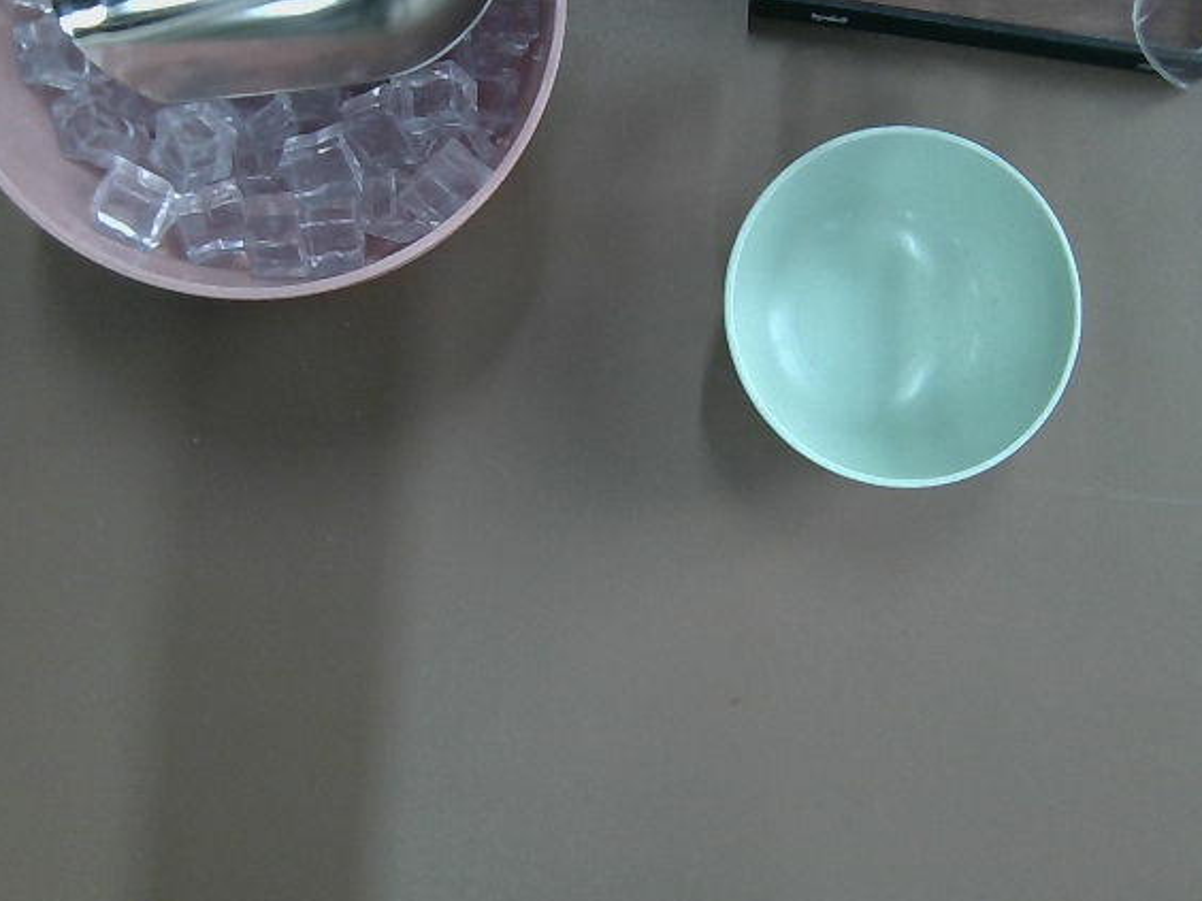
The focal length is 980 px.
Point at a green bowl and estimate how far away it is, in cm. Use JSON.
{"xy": [900, 292], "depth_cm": 41.2}
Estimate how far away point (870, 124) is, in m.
0.42
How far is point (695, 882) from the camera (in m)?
0.40
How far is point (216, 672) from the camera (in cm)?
39.1
